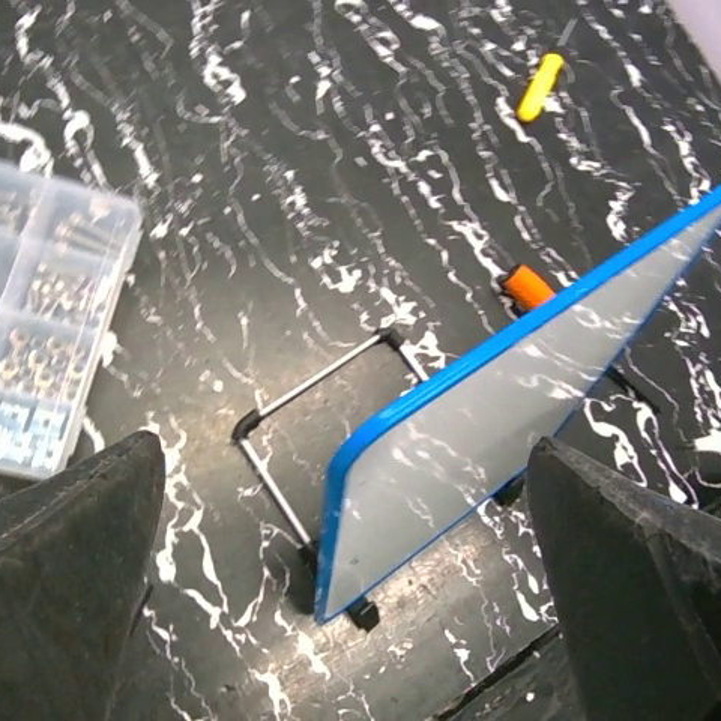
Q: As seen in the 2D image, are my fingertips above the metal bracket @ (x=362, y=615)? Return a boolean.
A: True
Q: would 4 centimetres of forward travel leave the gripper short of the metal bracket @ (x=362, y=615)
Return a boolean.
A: True
